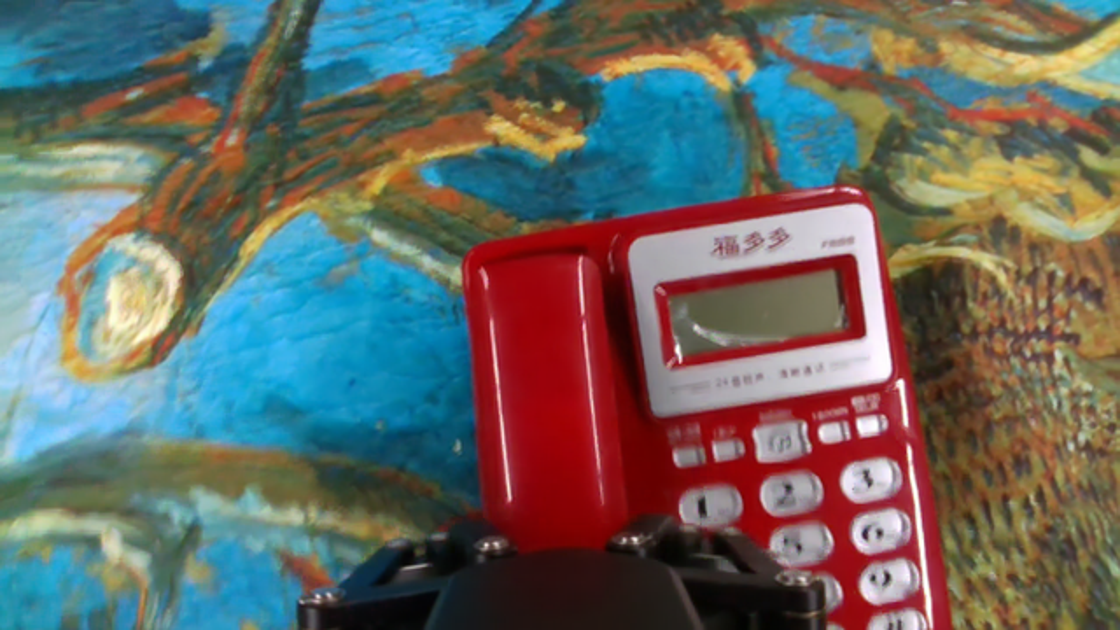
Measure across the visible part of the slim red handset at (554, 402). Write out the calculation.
Physical span ≈ 4.7 cm
Edges: (478, 410), (612, 396)
Apparent span = sqrt((612 - 478)^2 + (410 - 396)^2) = 135 px
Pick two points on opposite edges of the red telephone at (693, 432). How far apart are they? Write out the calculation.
Physical span ≈ 16.4 cm
Edges: (480, 459), (915, 405)
Apparent span = sqrt((915 - 480)^2 + (459 - 405)^2) = 438 px
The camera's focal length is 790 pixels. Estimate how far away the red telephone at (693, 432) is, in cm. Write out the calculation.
Depth = focal length * physical span / apparent span = 790 * 16.4 / 438 = 29.6 cm
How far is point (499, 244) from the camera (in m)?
0.302
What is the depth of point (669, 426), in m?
0.293
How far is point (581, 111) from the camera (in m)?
0.369
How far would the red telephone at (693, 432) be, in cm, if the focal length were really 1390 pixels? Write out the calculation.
Depth = focal length * physical span / apparent span = 1390 * 16.4 / 438 = 52.0 cm
